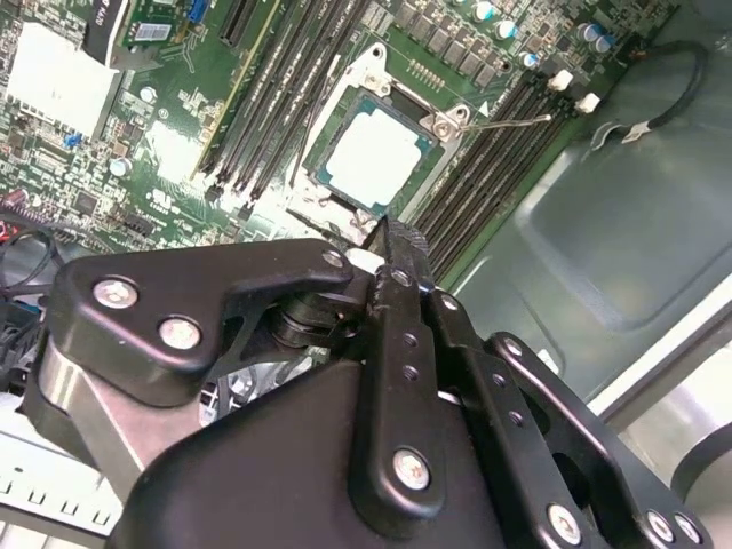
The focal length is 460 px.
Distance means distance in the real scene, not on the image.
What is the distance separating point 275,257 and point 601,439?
8.5cm

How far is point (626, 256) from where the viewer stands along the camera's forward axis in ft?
0.622

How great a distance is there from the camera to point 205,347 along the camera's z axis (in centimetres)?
7.1

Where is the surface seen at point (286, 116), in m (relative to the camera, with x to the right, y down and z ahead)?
(-0.043, -0.085, 0.249)

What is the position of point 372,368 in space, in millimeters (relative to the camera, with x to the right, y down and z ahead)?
(1, 18, 85)

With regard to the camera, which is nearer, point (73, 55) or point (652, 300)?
point (652, 300)

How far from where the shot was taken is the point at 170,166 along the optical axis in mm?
261

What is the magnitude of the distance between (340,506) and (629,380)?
0.415 feet

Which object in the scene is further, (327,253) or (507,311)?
(507,311)

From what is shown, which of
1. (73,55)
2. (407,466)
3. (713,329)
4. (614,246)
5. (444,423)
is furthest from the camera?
(73,55)

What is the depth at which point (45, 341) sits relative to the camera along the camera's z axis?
73 mm

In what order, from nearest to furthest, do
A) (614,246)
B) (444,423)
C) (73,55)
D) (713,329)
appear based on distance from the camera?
(444,423) → (713,329) → (614,246) → (73,55)

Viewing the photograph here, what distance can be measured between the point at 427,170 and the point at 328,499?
0.227m

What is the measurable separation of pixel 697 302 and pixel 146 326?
15.5 centimetres

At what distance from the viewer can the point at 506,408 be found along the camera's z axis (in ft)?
0.293

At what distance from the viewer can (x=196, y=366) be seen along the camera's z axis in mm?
68

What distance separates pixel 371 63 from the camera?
238 mm

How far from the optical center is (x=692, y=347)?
0.142 m

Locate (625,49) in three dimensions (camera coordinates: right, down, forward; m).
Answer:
(0.140, -0.119, 0.241)

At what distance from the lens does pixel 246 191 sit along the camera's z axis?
0.874 feet

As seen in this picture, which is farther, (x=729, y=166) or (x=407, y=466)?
(x=729, y=166)

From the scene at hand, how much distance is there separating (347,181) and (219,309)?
0.189 metres

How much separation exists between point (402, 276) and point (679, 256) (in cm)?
11.2
